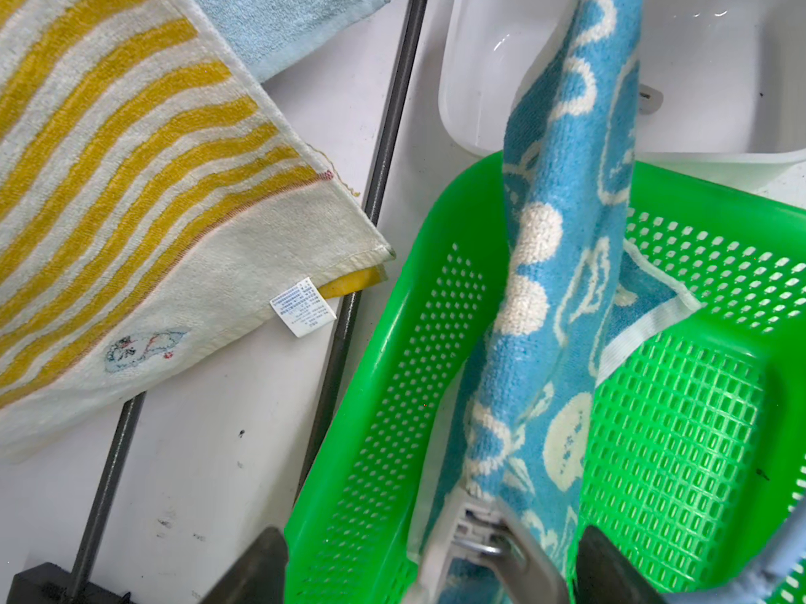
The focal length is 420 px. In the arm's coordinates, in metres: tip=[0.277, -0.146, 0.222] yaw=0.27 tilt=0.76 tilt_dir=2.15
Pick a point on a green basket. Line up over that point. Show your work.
Green basket: at (728, 410)
Where the gripper would land: (513, 460)
Gap right in the picture ≈ 0.136 m
Gap up in the picture ≈ 0.030 m
Picture right, in the arm's axes = (cos(yaw), sin(yaw)) = (cos(0.27), sin(0.27)) = (0.964, 0.267)
Picture up, in the arm's axes = (-sin(yaw), cos(yaw)) = (-0.267, 0.964)
Move = gap right * picture right + gap up * picture up = 0.136 * (0.964, 0.267) + 0.030 * (-0.267, 0.964) = (0.123, 0.065) m
Goal = tip + move = (0.277, -0.146) + (0.123, 0.065) = (0.400, -0.081) m
Distance to move = sqrt(0.123^2 + 0.065^2) = 0.139 m
Lined up to begin with (within 0.02 m)? 0.139 >= 0.02, so no
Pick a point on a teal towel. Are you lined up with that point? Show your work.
Teal towel: at (278, 0)
Where the gripper would land: (513, 460)
Gap right in the picture ≈ -0.137 m
Gap up in the picture ≈ 0.296 m
Picture right, in the arm's axes = (cos(yaw), sin(yaw)) = (cos(0.27), sin(0.27)) = (0.964, 0.267)
Picture up, in the arm's axes = (-sin(yaw), cos(yaw)) = (-0.267, 0.964)
Move = gap right * picture right + gap up * picture up = -0.137 * (0.964, 0.267) + 0.296 * (-0.267, 0.964) = (-0.211, 0.249) m
Goal = tip + move = (0.277, -0.146) + (-0.211, 0.249) = (0.066, 0.103) m
Distance to move = sqrt((-0.211)^2 + 0.249^2) = 0.326 m
Lined up (within 0.02 m)? 0.326 >= 0.02, so no
